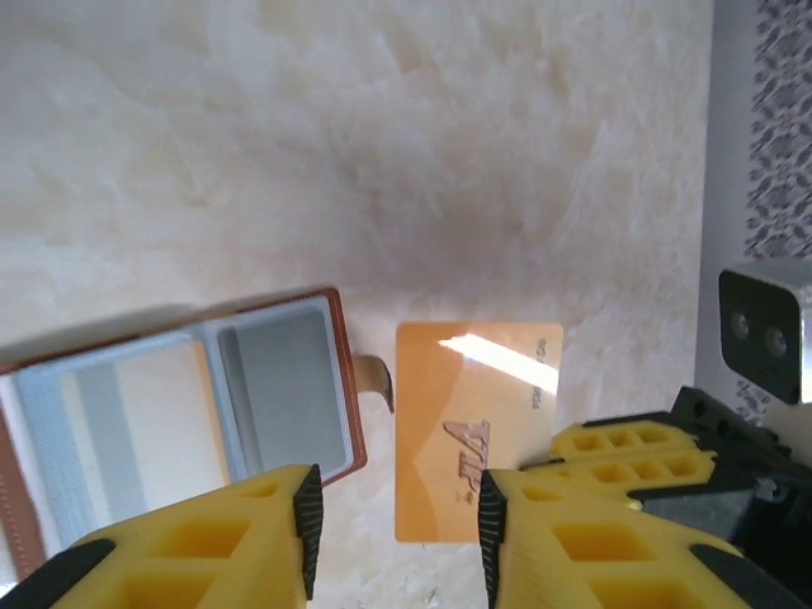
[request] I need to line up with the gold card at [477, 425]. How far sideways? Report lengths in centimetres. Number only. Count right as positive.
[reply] +2.6
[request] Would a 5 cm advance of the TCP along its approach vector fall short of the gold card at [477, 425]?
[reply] yep
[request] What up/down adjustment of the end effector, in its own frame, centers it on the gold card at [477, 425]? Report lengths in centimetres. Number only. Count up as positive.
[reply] -3.8
